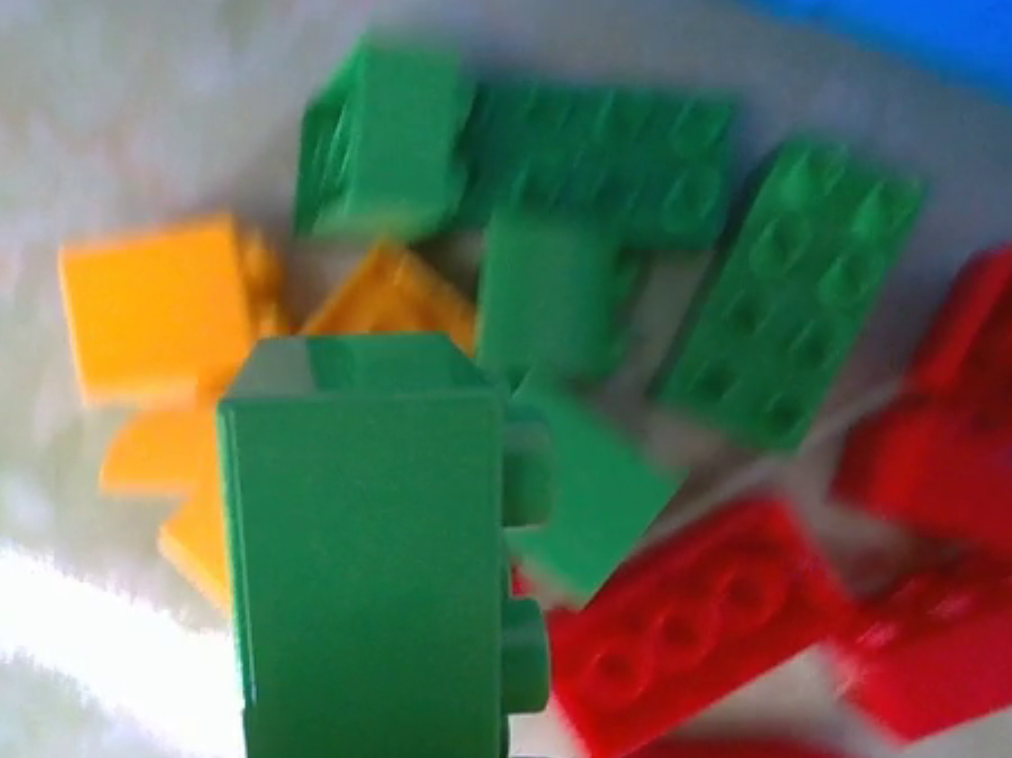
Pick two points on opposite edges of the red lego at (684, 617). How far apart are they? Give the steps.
Actual span ≈ 3.4 cm
Endpoints: (647, 552), (727, 691)
Span in pixels = √((727 - 647)² + (691 - 552)²) = 160 px
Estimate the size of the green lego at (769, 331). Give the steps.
Actual span ≈ 6.3 cm
Endpoints: (722, 427), (856, 160)
Span in pixels = √((856 - 722)² + (427 - 160)²) = 299 px
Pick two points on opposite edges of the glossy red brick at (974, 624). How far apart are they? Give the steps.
Actual span ≈ 3.1 cm
Endpoints: (952, 563), (1005, 707)
Span in pixels = √((1005 - 952)² + (707 - 563)²) = 153 px
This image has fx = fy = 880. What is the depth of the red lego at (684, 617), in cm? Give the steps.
Distance from the camera = focal length · actual span / span in pixels = 880 · 3.4 / 160 = 18.7 cm
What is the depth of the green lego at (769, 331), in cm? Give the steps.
Distance from the camera = focal length · actual span / span in pixels = 880 · 6.3 / 299 = 18.5 cm
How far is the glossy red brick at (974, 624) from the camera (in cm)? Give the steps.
Distance from the camera = focal length · actual span / span in pixels = 880 · 3.1 / 153 = 17.8 cm
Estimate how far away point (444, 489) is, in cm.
6.2
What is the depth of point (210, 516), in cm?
18.6
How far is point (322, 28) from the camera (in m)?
0.210
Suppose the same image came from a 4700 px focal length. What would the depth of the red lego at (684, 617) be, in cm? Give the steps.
Distance from the camera = focal length · actual span / span in pixels = 4700 · 3.4 / 160 = 99.9 cm
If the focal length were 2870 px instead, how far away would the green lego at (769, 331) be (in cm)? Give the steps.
Distance from the camera = focal length · actual span / span in pixels = 2870 · 6.3 / 299 = 60.5 cm
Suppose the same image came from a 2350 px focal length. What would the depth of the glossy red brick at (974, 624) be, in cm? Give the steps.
Distance from the camera = focal length · actual span / span in pixels = 2350 · 3.1 / 153 = 47.6 cm
